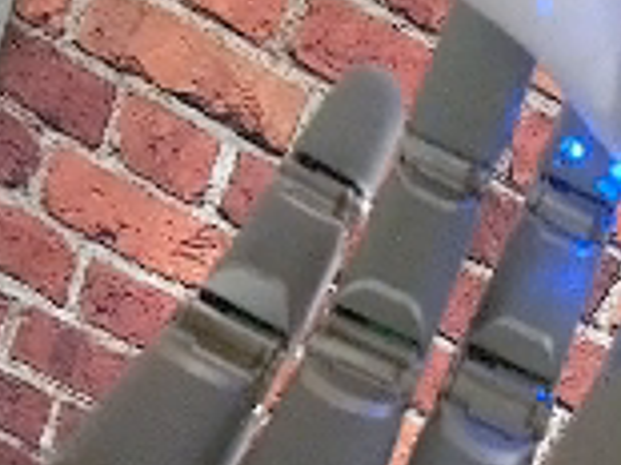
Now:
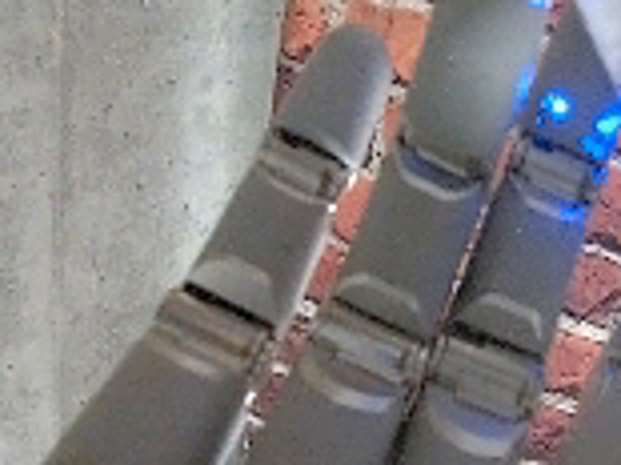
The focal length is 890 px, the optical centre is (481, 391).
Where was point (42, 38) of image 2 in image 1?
out of view
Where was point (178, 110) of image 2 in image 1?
out of view
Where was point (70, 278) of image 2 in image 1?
out of view
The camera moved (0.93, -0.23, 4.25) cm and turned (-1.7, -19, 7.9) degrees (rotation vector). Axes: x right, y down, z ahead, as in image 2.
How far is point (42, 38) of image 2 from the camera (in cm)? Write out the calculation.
Same point in image 1: out of view, so can't triangulate
Depth by eye ≈ 65.6 cm
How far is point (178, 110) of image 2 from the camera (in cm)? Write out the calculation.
Same point in image 1: out of view, so can't triangulate
Depth by eye ≈ 81.5 cm
